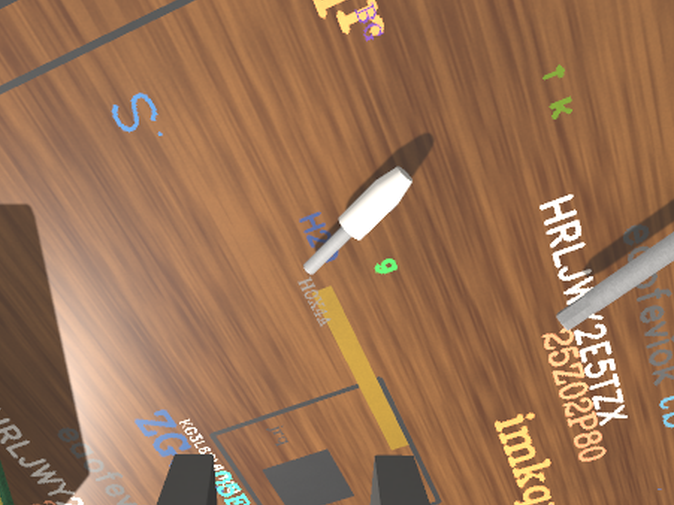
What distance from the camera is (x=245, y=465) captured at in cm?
24.7

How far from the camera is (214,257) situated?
0.205m

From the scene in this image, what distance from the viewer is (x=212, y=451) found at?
0.797 ft

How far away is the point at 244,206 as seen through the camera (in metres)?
0.197

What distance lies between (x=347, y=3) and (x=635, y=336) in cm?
13.8

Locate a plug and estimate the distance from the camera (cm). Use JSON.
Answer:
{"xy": [363, 214], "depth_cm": 19.1}

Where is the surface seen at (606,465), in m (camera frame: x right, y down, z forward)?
(0.097, 0.077, 0.255)

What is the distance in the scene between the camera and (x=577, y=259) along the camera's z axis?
0.212 m

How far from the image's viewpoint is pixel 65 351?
21.9cm

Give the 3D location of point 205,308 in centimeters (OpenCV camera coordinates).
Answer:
(-4.1, 1.7, 21.3)

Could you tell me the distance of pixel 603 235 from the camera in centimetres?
20.8

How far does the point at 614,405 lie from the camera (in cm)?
24.1

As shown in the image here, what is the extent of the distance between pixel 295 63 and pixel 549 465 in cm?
17.0
